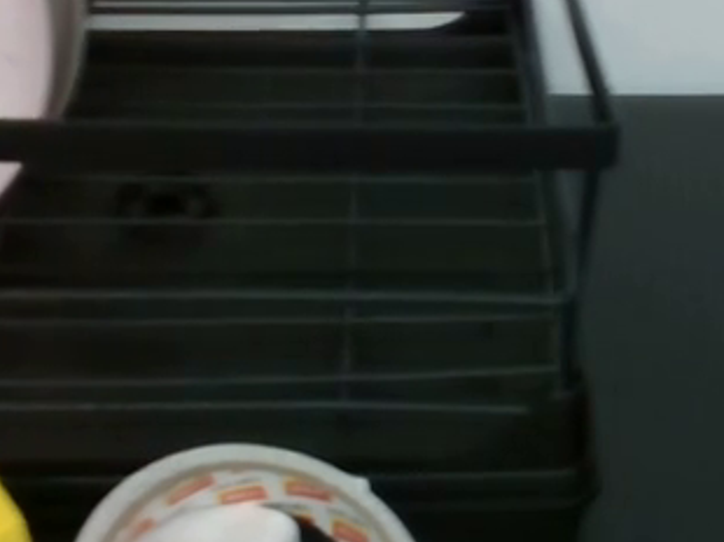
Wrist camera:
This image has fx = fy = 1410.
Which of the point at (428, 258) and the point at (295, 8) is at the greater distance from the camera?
the point at (295, 8)

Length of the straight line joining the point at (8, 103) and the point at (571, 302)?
approximately 22.9 centimetres

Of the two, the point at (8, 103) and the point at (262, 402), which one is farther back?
the point at (8, 103)

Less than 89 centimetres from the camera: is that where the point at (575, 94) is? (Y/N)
Y

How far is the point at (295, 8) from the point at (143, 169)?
approximately 31.7 centimetres

